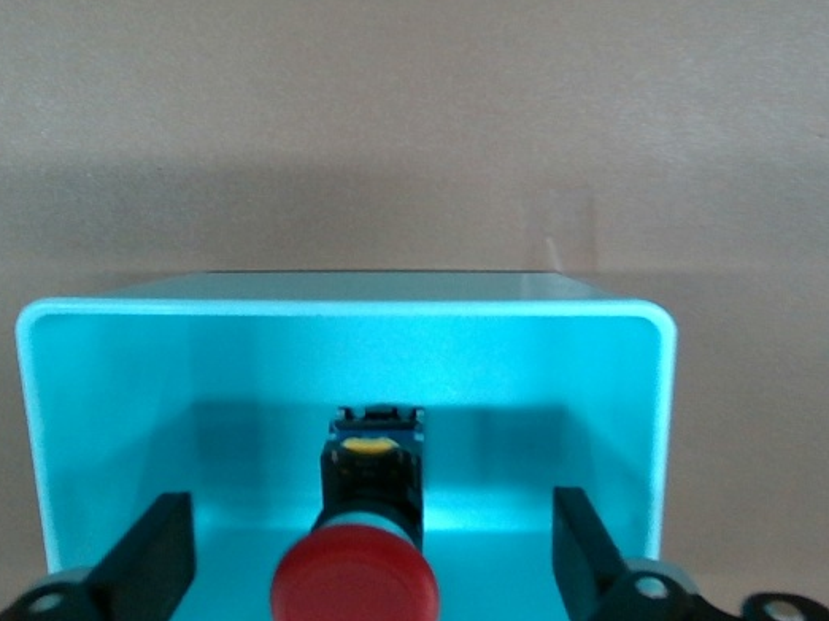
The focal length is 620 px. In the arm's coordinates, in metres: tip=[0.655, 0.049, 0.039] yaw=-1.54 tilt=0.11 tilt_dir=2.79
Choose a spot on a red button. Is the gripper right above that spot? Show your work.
Red button: at (358, 590)
Spot straight below the gripper: (376, 504)
Offset right in the picture ≈ -0.002 m
Offset up in the picture ≈ -0.008 m
Picture right, in the arm's axes = (cos(yaw), sin(yaw)) = (cos(-1.54), sin(-1.54)) = (0.031, -1.000)
Picture up, in the arm's axes = (-sin(yaw), cos(yaw)) = (1.000, 0.031)
Move = offset right × picture right + offset up × picture up = -0.002 × (0.031, -1.000) + (-0.008) × (1.000, 0.031) = (-0.008, 0.002) m
Goal = tip + move = (0.655, 0.049) + (-0.008, 0.002) = (0.647, 0.051) m
Distance to move = √((-0.008)² + 0.002²) = 0.008 m
Lined up (within 0.02 m)? 0.008 < 0.02, so yes
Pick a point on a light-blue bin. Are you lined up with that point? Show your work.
Light-blue bin: at (62, 410)
Spot straight below the gripper: (376, 504)
Offset right in the picture ≈ -0.074 m
Offset up in the picture ≈ 0.032 m
Picture right, in the arm's axes = (cos(yaw), sin(yaw)) = (cos(-1.54), sin(-1.54)) = (0.031, -1.000)
Picture up, in the arm's axes = (-sin(yaw), cos(yaw)) = (1.000, 0.031)
Move = offset right × picture right + offset up × picture up = -0.074 × (0.031, -1.000) + 0.032 × (1.000, 0.031) = (0.030, 0.075) m
Goal = tip + move = (0.655, 0.049) + (0.030, 0.075) = (0.685, 0.124) m
Distance to move = √(0.030² + 0.075²) = 0.081 m
Lined up (within 0.02 m)? 0.081 ≥ 0.02, so no
